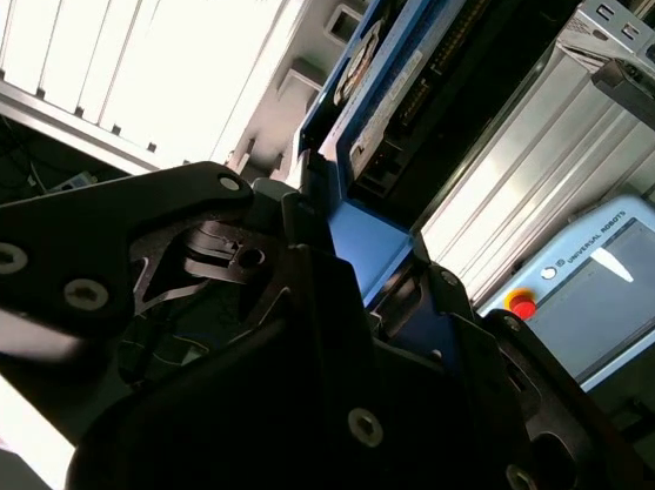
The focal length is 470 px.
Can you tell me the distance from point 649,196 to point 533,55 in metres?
0.54

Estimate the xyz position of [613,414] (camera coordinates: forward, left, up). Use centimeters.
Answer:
(200.5, -122.4, -72.5)

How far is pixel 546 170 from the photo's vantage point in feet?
1.72

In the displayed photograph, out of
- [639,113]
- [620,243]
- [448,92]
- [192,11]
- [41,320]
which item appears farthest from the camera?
[620,243]

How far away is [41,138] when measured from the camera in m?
1.34

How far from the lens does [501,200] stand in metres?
0.54

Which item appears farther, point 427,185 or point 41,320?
point 427,185

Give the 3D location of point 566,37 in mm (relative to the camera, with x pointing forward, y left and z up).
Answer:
(374, -195, 170)

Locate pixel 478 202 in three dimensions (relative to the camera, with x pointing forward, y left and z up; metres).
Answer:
(0.544, -0.176, 0.050)

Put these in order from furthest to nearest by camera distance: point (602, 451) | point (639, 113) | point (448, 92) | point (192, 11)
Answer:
point (192, 11)
point (639, 113)
point (448, 92)
point (602, 451)

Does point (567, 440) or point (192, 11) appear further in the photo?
point (192, 11)

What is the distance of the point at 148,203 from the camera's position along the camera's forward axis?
0.295 feet

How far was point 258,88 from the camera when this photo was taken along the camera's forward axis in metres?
0.47

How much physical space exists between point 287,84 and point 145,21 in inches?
5.75

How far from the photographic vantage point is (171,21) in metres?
0.43

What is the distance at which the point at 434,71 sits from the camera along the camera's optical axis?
0.402 ft

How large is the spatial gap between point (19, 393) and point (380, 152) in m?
0.10

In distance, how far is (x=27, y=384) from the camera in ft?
0.21

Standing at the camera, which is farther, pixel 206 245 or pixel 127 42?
pixel 127 42

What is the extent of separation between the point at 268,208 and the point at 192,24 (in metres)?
0.39

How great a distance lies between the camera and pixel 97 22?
1.418 ft

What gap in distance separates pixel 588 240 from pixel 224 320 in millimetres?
1365

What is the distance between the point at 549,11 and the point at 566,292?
0.53 meters
